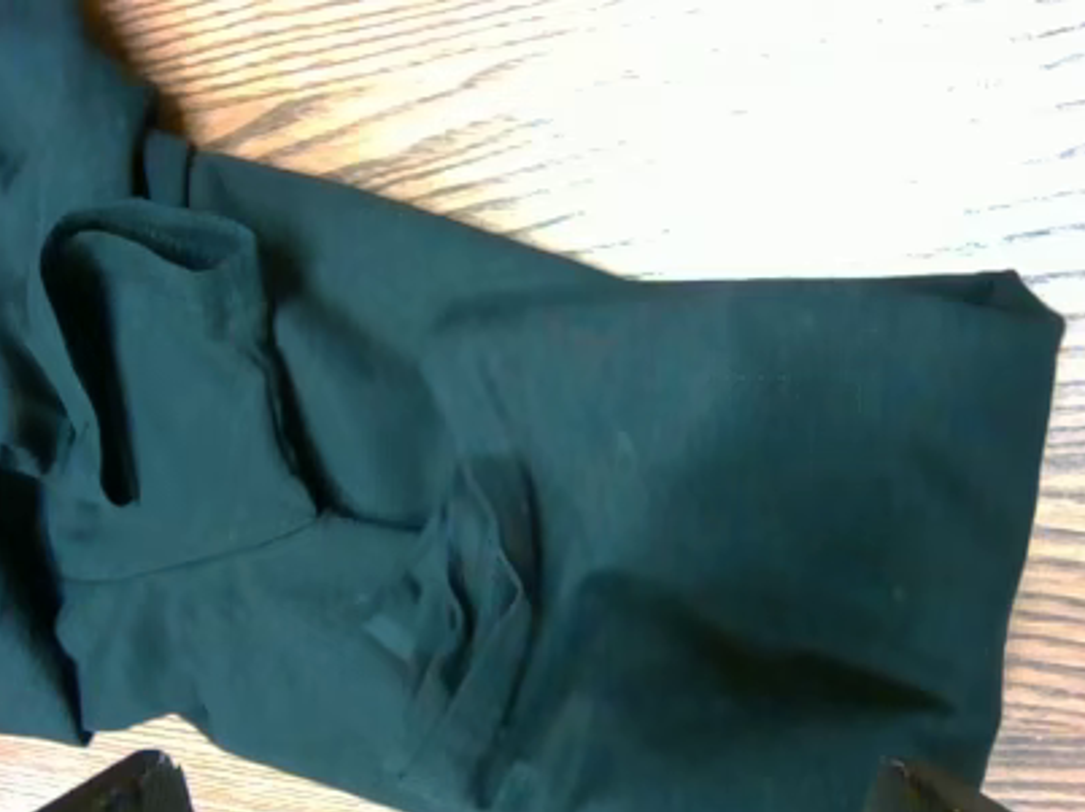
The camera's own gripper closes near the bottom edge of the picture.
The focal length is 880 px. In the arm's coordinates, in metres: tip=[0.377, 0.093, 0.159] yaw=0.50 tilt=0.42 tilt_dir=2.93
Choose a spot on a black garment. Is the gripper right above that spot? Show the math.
Black garment: pixel (541, 535)
Where the gripper would land: (707, 524)
Offset right in the image ≈ -0.049 m
Offset up in the image ≈ -0.008 m
Image right, in the arm's axes = (cos(yaw), sin(yaw)) = (cos(0.50), sin(0.50)) = (0.878, 0.479)
Image up, in the arm's axes = (-sin(yaw), cos(yaw)) = (-0.479, 0.878)
Move = offset right × image right + offset up × image up = -0.049 × (0.878, 0.479) + (-0.008) × (-0.479, 0.878) = (-0.039, -0.030) m
Target = tip + move = (0.377, 0.093) + (-0.039, -0.030) = (0.338, 0.063) m
Distance to move = √((-0.039)² + (-0.030)²) = 0.049 m
Lined up (within 0.02 m)? 0.049 ≥ 0.02, so no
